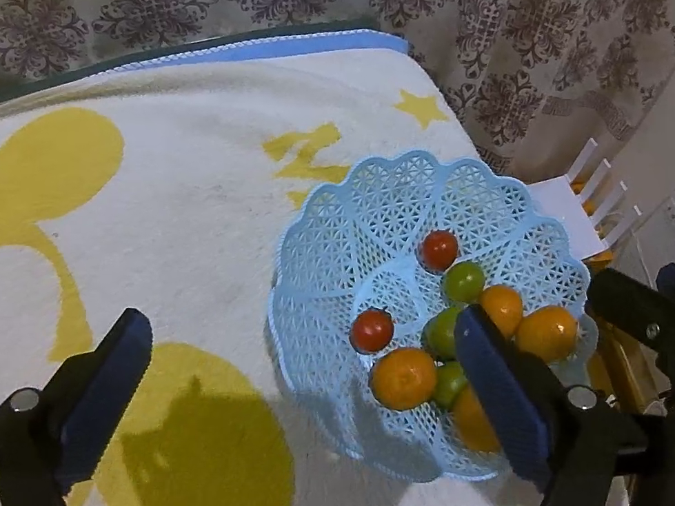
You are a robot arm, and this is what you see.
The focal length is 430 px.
> What's the minimum gripper opening that fits around the small round red tomato @ <374, 329>, in cm?
2.6cm
> What's the length of the vector from the small round red tomato @ <374, 329> to the light blue lattice basket @ <347, 258>, in cm?
5.7cm
> between the light blue lattice basket @ <347, 258> and the small round red tomato @ <374, 329> which is further from camera
the light blue lattice basket
